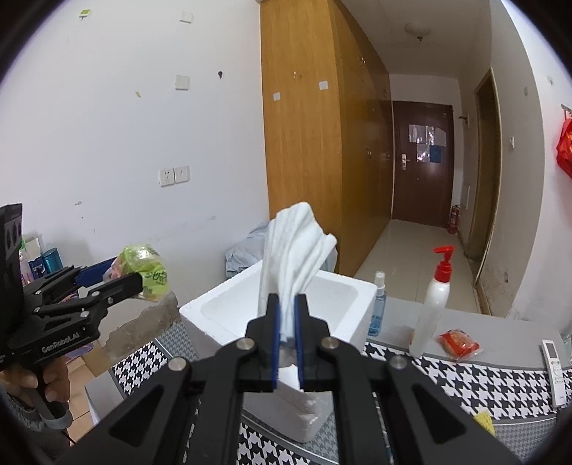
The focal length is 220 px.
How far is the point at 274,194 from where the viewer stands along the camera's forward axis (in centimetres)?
166.1

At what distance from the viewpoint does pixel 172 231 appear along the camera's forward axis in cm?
107.8

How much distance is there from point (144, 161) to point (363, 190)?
1.658m

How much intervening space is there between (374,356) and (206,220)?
1.157 meters

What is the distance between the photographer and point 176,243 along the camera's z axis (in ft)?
3.627

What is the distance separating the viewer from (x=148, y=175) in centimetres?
90.7

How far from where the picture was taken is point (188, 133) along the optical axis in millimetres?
1044

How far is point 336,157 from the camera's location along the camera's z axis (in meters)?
1.307

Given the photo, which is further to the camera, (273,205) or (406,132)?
(406,132)

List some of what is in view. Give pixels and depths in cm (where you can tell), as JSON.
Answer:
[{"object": "cloth", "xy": [297, 249]}, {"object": "box", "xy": [344, 315]}, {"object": "pack", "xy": [144, 271], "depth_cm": 15.4}]

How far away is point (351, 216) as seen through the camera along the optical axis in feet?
5.238

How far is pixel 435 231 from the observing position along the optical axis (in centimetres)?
291.8

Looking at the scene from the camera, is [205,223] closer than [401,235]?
Yes

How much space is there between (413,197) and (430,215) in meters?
0.417

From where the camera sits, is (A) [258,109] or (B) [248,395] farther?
(A) [258,109]

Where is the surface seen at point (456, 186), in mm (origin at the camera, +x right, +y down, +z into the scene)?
(2709, -772, 2737)

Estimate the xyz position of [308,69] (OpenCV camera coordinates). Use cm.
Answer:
(14.8, -108.2, 118.0)

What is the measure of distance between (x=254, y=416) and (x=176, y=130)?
1.211 metres
